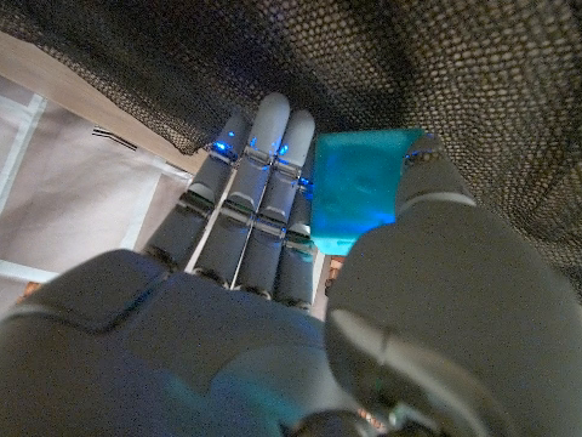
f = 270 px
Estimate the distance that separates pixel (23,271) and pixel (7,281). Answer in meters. 0.021
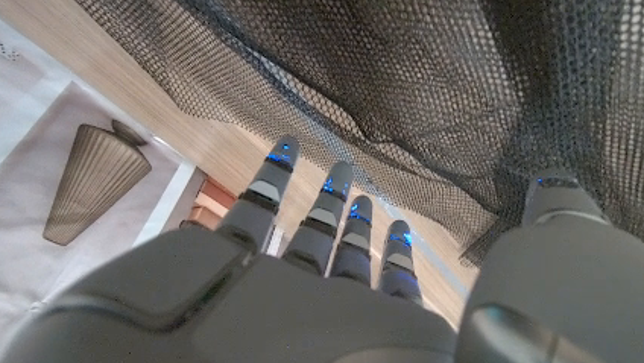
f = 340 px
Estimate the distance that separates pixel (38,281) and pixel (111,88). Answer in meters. 0.190
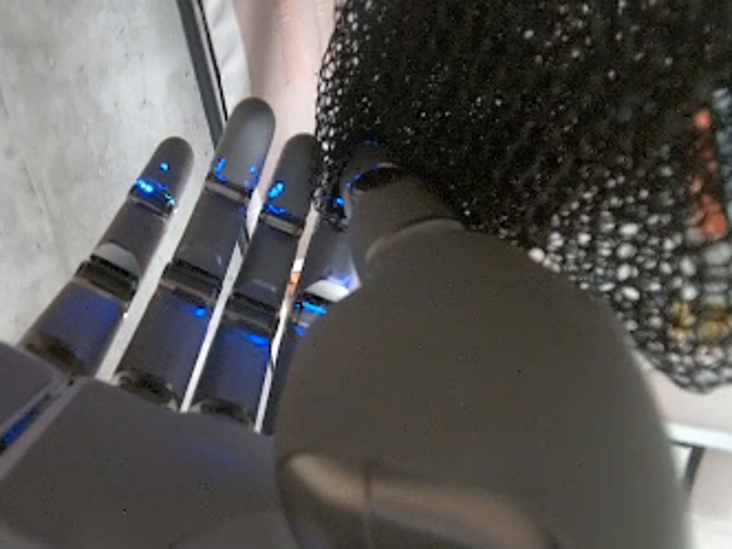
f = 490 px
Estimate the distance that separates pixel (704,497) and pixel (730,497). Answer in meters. 0.019
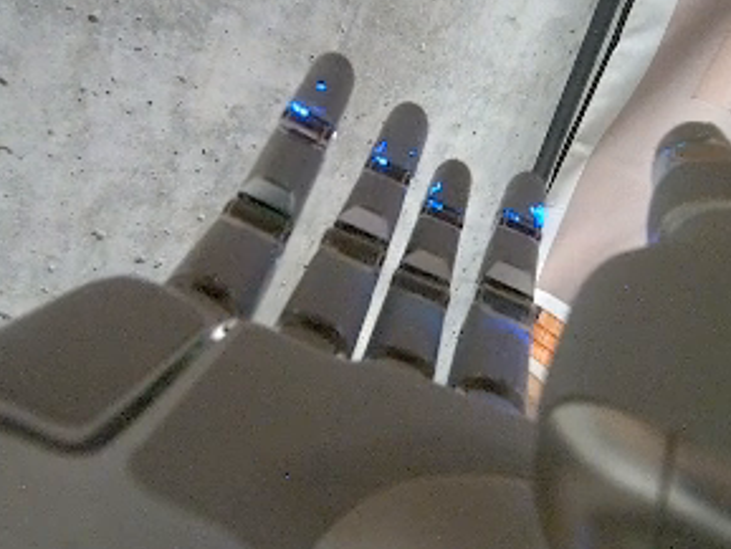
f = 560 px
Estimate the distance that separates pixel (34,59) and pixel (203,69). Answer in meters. 0.110
